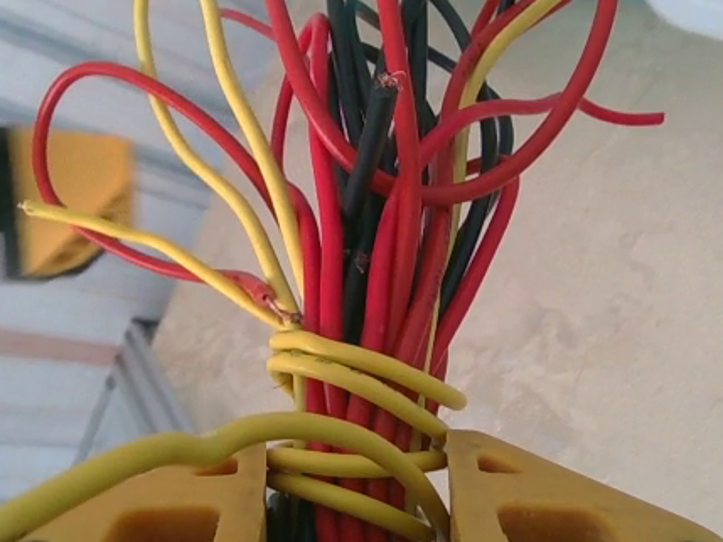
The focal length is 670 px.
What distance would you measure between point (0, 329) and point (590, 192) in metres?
0.585

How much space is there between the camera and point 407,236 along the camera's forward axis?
95 millimetres

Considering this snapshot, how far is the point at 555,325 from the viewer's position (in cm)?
34.2

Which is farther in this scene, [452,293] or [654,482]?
[654,482]

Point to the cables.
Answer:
(327, 280)

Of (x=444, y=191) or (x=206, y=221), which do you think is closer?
(x=444, y=191)

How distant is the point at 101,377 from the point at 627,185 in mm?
620

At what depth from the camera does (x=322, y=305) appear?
0.320 feet

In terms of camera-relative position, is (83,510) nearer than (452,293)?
Yes

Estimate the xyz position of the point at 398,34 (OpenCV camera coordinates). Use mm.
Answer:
(6, -35, 96)

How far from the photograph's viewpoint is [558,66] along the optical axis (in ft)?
1.203

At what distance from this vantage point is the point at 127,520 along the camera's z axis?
7.2 centimetres

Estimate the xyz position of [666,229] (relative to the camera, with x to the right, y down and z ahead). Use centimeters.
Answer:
(14.1, -1.9, 30.6)

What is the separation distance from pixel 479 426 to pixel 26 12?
50.2cm

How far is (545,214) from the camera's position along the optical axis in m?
0.357

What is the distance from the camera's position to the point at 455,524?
7.2cm

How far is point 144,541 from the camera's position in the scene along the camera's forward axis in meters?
0.074

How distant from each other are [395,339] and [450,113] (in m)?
0.037
